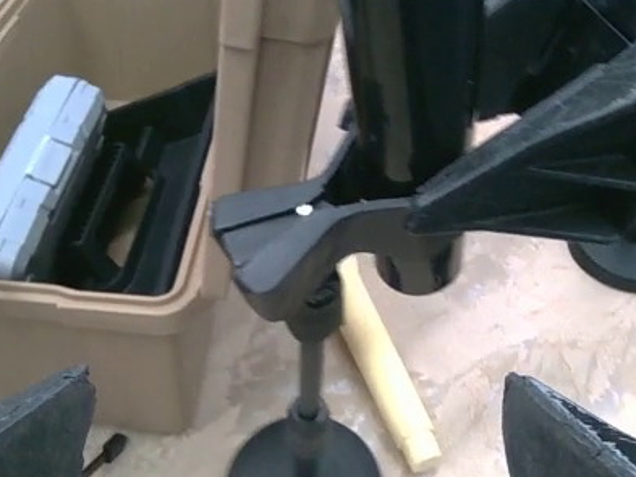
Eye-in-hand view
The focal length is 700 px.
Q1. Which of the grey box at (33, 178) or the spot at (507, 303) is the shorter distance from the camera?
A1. the grey box at (33, 178)

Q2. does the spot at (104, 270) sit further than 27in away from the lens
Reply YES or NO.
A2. NO.

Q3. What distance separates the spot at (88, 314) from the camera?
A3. Approximately 37.9cm.

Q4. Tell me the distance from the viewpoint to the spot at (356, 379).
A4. Looks like 55.6cm.

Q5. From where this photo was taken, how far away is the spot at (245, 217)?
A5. It's about 22.6cm away.

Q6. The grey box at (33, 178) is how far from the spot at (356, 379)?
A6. Around 28.4cm, point to point.

